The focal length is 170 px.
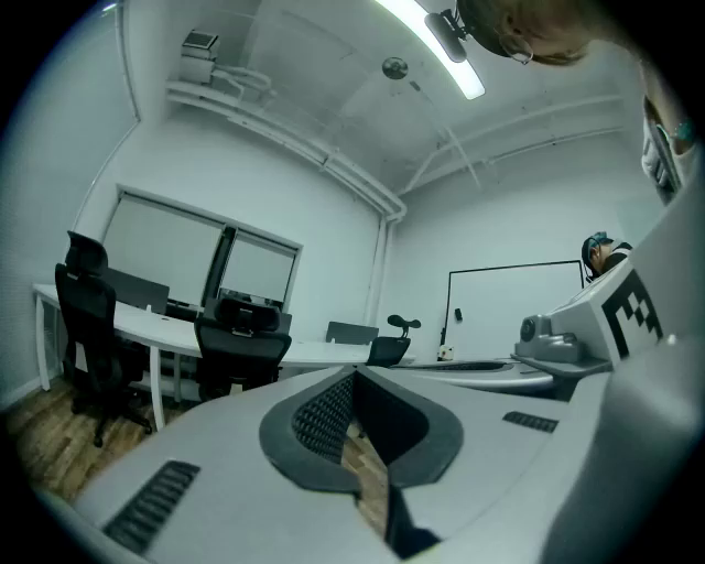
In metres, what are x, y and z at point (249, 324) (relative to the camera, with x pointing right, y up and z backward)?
(-0.469, -0.184, -0.689)

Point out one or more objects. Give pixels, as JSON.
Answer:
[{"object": "whiteboard", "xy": [513, 308]}]

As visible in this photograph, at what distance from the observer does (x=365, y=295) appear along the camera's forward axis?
2221 millimetres

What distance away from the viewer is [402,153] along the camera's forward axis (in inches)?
80.21

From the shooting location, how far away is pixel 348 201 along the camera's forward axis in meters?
2.16

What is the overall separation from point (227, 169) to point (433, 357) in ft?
9.60

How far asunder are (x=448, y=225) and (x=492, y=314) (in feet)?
4.14

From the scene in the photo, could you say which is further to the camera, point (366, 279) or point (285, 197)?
point (366, 279)

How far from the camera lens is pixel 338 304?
197.0 centimetres

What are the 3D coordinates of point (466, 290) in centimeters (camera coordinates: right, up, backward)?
(109.2, -5.5, -141.1)

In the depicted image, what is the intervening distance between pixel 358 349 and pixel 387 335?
0.56 meters

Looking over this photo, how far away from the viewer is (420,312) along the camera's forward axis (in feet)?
6.17

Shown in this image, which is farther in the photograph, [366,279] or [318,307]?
[366,279]

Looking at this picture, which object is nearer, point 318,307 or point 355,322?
point 318,307

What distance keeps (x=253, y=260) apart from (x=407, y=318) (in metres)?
1.88

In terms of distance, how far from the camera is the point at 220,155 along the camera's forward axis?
3.978ft

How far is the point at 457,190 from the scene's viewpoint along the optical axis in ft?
6.31

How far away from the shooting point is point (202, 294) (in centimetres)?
125.3
